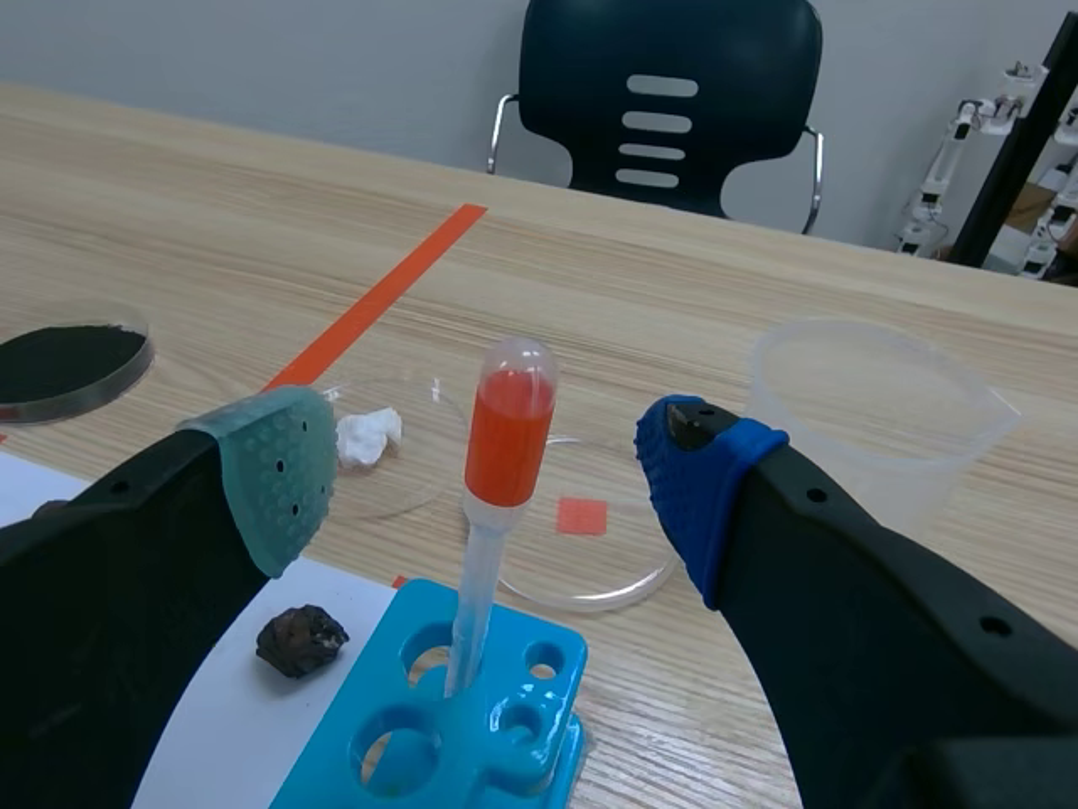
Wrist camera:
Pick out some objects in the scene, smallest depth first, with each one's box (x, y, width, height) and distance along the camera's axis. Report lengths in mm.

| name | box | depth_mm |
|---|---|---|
| plastic pipette | [446, 337, 112, 359] | 99 |
| blue test tube rack | [271, 580, 315, 229] | 148 |
| white paper sheet | [133, 560, 261, 249] | 210 |
| dark brown rock | [256, 605, 93, 74] | 215 |
| clear plastic beaker | [746, 320, 273, 218] | 235 |
| white paper sheet | [0, 452, 88, 76] | 277 |
| clear petri dish | [500, 437, 179, 175] | 277 |
| red square piece | [556, 497, 52, 39] | 285 |
| crumpled white tissue | [337, 408, 66, 59] | 295 |
| clear petri dish | [323, 376, 142, 143] | 304 |
| petri dish with black powder | [0, 300, 153, 125] | 335 |
| orange tape strip | [264, 204, 223, 185] | 362 |
| dark blue chair | [487, 0, 337, 233] | 1060 |

